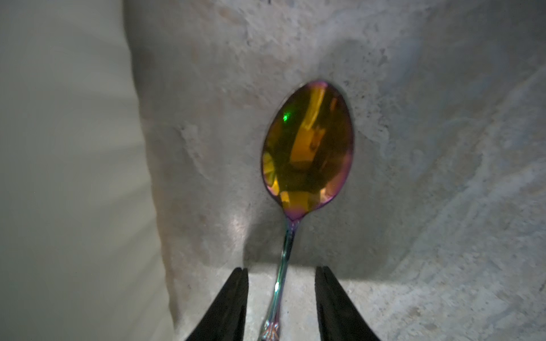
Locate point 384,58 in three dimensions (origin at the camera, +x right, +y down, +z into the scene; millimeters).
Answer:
(41, -39, 72)

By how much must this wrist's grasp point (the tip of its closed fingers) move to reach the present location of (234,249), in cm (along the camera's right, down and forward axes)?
(-2.1, -1.3, 0.2)

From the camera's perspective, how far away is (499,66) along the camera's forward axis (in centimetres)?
7.1

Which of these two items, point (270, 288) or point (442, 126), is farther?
point (270, 288)

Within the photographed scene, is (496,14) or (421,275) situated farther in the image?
(421,275)

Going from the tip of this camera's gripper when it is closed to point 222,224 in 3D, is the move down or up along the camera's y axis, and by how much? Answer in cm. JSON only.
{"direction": "up", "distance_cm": 2.5}

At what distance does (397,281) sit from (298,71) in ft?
0.345

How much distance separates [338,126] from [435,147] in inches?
1.65

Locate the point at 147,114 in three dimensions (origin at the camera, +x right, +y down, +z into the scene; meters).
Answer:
(-0.054, -0.021, 0.080)

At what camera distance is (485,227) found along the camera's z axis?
8.7cm

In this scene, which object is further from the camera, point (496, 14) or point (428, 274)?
point (428, 274)

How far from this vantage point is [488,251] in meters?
0.090

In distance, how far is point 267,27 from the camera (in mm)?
71

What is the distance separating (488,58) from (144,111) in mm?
135

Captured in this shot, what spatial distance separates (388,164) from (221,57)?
8.0cm

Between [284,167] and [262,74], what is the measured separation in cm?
3.6

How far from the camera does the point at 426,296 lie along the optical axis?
0.098 metres

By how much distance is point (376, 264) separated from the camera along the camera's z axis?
0.311 ft

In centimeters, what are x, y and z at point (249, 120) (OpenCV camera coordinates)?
(-1.1, -1.9, 8.0)

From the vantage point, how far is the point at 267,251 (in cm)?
9.6

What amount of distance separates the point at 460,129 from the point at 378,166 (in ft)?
0.110

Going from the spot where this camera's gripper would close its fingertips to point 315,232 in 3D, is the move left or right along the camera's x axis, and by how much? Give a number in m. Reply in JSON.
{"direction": "right", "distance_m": 0.018}

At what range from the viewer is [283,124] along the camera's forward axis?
76mm

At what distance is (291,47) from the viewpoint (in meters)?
0.073

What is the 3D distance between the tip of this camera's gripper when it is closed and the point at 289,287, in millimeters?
12
